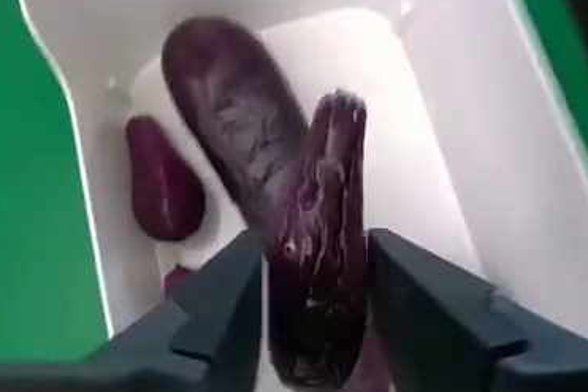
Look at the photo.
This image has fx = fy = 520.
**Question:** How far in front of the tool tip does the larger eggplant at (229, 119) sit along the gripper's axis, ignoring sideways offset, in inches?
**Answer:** 3.1 in

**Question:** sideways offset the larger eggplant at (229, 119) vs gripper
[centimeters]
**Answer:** left 2.3 cm

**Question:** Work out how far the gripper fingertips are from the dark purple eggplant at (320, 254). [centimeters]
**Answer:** 1.4 cm

